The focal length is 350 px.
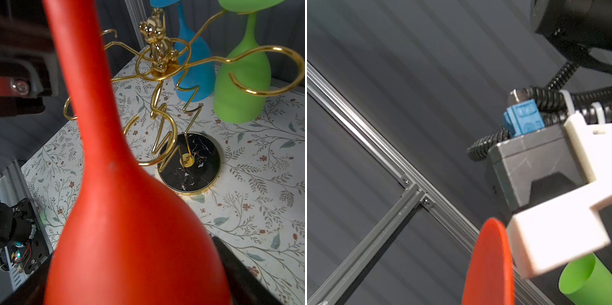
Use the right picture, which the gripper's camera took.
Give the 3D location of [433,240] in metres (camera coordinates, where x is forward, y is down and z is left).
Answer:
(0.760, 0.182, 0.052)

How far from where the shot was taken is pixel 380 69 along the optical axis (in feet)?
2.44

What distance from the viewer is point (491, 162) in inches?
4.96

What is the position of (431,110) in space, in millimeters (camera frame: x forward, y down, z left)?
(739, -78, 53)

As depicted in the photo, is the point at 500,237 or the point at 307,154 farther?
the point at 307,154

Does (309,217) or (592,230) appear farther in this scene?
(309,217)

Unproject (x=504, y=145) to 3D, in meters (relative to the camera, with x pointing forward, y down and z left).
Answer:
(0.123, -0.002, -0.017)

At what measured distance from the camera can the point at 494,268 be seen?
0.09 m

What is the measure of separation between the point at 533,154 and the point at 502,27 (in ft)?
1.80

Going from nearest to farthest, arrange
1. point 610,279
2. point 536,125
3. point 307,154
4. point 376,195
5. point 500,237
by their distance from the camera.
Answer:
point 500,237
point 536,125
point 610,279
point 307,154
point 376,195

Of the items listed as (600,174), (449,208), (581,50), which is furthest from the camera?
(449,208)

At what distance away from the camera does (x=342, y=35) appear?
743 millimetres

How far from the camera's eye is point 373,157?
31.45 inches

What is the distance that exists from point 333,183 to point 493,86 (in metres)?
0.35

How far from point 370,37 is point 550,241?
68.6 centimetres

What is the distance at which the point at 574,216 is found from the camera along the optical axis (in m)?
0.11

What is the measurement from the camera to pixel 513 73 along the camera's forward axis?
0.65m

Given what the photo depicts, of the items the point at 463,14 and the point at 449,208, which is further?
the point at 449,208

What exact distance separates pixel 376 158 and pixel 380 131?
5.5cm

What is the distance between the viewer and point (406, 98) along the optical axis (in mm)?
748

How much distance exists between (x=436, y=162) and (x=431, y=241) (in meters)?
0.16

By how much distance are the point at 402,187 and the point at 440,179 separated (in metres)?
0.09

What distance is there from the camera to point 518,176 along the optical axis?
118 millimetres
